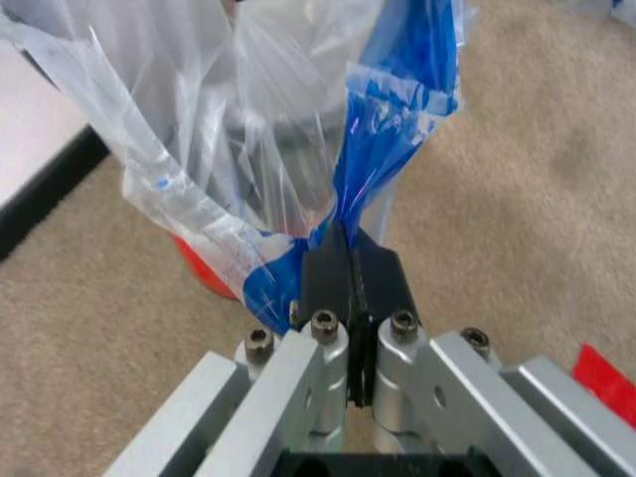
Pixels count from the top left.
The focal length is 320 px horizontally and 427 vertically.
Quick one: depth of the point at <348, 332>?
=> The depth is 9.7 centimeters.
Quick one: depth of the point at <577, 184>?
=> The depth is 53.4 centimeters.
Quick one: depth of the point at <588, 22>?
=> The depth is 64.1 centimeters.
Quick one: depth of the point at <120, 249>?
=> The depth is 47.3 centimeters.
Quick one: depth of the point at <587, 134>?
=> The depth is 56.4 centimeters.
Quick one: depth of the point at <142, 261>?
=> The depth is 47.0 centimeters.
